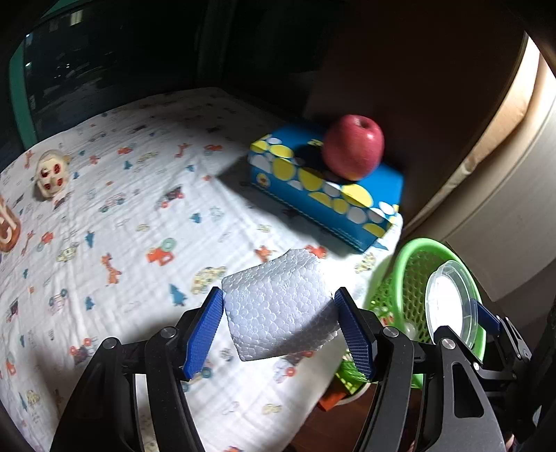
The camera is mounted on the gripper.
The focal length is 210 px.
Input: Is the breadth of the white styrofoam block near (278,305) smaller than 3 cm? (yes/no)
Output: No.
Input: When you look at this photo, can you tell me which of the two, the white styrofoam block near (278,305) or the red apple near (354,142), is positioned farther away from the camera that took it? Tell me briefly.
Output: It would be the red apple.
